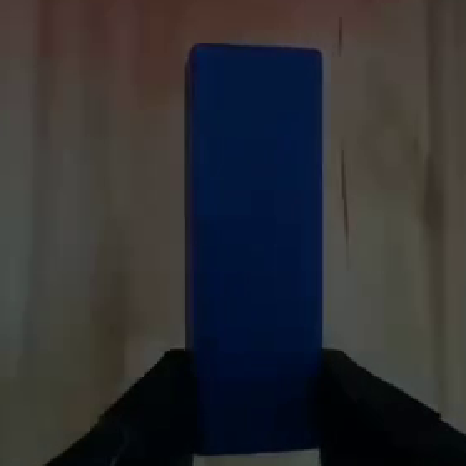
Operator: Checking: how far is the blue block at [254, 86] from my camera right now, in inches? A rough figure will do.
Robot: The camera sees the blue block at [254, 86] at a depth of 4 in.
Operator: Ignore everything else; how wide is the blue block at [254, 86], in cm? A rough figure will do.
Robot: The width of the blue block at [254, 86] is 2 cm.
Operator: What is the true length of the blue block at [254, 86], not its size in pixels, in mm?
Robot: Measured along its longest side, the blue block at [254, 86] is about 69 mm.
